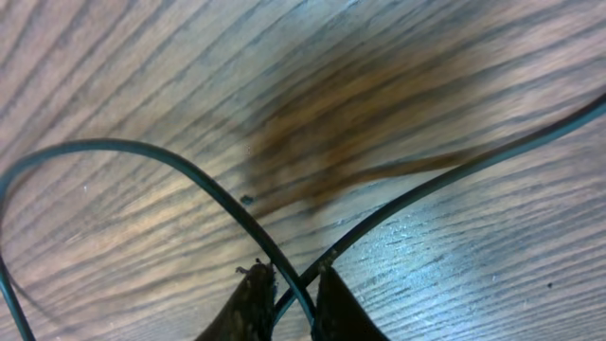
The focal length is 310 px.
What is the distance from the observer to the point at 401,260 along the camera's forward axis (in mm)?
118

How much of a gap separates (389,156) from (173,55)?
0.267 ft

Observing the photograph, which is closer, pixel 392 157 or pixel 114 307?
pixel 392 157

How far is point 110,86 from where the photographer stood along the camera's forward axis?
4.41 inches

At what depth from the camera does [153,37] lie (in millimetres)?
103

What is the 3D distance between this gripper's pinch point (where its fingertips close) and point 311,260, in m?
0.031

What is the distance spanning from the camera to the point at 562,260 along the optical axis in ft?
0.354

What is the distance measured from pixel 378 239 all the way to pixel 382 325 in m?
0.043

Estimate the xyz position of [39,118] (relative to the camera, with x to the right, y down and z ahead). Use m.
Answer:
(-0.105, -0.020, 0.122)

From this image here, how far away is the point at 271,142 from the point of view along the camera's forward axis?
110mm

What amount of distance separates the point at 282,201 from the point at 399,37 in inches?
2.69

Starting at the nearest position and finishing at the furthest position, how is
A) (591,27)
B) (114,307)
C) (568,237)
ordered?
(591,27), (568,237), (114,307)

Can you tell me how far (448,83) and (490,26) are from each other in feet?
0.060

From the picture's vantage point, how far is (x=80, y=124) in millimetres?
120

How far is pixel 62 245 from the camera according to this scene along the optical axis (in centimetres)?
14.5

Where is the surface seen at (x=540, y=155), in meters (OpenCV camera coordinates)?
(0.076, -0.004, 0.097)

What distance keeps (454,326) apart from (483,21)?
11.4cm

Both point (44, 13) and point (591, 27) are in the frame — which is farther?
point (44, 13)

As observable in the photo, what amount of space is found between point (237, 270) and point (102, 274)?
7.0 centimetres

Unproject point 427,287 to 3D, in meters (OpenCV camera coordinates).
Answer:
(0.050, 0.047, 0.121)

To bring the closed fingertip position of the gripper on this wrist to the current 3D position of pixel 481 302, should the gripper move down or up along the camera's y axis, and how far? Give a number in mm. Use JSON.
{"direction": "down", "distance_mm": 17}

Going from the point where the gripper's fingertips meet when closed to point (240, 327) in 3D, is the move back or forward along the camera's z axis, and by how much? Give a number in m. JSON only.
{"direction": "back", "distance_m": 0.037}

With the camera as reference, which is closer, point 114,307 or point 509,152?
point 509,152

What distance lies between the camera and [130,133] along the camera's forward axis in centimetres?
11.7

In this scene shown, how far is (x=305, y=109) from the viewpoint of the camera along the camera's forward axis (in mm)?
104

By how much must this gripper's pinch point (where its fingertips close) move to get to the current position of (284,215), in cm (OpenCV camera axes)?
(-0.6, -1.7, 2.5)

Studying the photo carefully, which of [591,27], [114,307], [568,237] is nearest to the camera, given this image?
[591,27]
